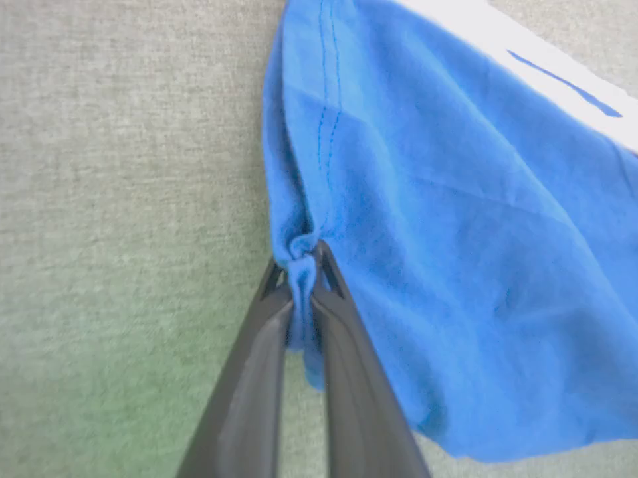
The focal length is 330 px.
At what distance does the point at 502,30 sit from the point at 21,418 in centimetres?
23.4

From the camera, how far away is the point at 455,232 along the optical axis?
5.48 inches

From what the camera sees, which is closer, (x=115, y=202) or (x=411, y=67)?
(x=115, y=202)

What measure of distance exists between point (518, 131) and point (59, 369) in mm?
198

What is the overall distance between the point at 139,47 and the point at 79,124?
0.031 meters

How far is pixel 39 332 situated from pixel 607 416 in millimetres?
229

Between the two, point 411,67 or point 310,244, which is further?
point 411,67

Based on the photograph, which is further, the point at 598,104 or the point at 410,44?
the point at 598,104

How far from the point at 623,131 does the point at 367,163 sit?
0.146 metres

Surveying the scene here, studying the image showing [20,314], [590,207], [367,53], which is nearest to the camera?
[20,314]

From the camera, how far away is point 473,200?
0.138 m

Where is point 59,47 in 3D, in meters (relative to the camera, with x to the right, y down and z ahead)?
(-0.080, -0.059, 0.088)

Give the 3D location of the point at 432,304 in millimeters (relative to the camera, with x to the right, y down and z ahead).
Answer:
(44, 25, 129)

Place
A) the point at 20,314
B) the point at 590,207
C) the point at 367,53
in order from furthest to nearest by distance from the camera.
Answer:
1. the point at 590,207
2. the point at 367,53
3. the point at 20,314

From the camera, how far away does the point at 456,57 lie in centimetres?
13.9

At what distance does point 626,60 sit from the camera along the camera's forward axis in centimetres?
17.7

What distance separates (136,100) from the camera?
95mm

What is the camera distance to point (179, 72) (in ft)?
0.325

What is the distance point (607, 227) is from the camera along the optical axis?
166mm

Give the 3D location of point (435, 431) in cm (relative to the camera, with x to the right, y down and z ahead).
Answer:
(4.2, 7.0, 12.1)

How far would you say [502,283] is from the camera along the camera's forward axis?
5.53 inches

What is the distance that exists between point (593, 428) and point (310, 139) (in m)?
0.184

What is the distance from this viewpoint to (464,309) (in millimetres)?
139
